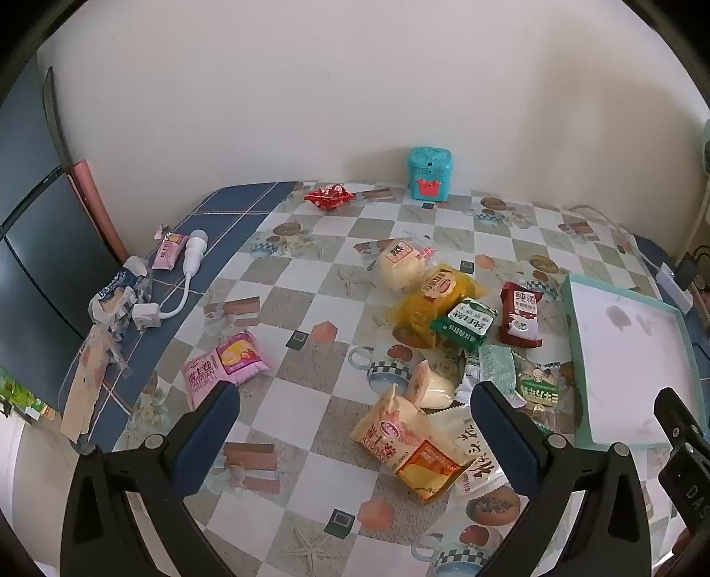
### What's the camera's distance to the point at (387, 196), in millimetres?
~500 millimetres.

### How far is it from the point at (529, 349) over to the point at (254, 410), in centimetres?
~30.8 centimetres.

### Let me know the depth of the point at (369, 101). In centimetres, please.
~42.1 centimetres.

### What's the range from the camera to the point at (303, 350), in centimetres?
~29.7 centimetres.

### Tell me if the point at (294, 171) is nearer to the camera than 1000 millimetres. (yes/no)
Yes.

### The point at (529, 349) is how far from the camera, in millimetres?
~260 millimetres.

